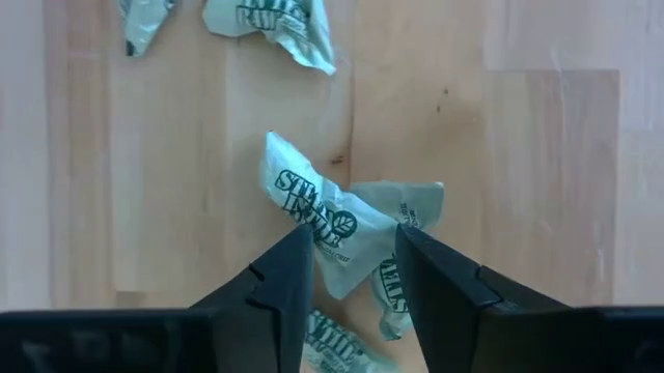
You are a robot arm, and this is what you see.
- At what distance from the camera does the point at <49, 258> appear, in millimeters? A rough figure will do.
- Estimated at 124 millimeters.
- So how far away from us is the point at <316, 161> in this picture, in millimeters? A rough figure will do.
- Somewhere near 115 millimeters.
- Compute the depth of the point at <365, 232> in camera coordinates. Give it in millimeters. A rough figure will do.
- Its depth is about 101 millimeters.
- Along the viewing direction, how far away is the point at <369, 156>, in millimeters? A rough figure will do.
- Roughly 114 millimeters.
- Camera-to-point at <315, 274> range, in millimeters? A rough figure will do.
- 114 millimeters, roughly.
